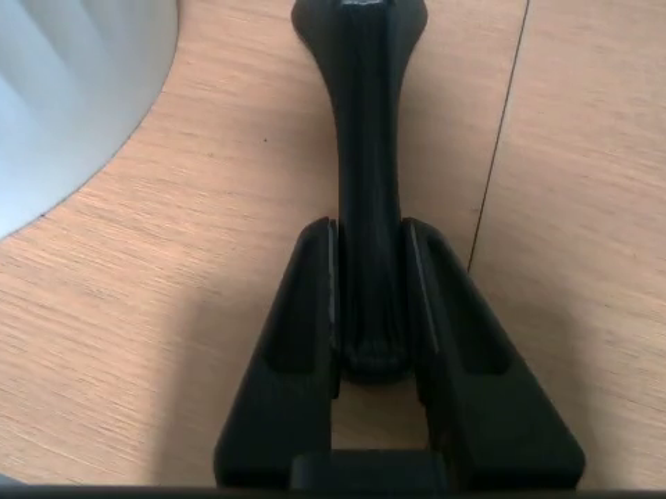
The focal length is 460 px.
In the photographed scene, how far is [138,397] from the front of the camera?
0.124 metres

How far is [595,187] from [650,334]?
52 millimetres

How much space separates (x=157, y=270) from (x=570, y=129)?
0.154 meters

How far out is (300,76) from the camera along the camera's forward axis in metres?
0.168

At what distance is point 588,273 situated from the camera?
0.140 meters

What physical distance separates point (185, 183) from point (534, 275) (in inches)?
4.63

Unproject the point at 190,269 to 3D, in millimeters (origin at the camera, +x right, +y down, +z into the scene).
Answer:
(-44, 6, 140)

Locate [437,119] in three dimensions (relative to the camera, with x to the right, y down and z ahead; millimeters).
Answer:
(39, -48, 167)

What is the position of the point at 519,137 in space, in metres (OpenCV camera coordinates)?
(0.068, -0.041, 0.164)

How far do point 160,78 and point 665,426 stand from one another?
0.635 feet

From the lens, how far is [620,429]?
0.394ft

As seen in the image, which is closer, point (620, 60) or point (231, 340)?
point (231, 340)

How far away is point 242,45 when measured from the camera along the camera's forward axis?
174 mm

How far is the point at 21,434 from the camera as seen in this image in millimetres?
121

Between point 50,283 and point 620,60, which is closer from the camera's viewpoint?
point 50,283

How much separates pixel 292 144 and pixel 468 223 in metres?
0.066

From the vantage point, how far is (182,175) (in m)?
0.154

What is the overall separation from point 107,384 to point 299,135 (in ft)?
0.326

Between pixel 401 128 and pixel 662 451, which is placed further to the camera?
pixel 401 128

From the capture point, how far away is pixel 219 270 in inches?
5.51

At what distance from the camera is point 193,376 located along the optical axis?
12.7 cm
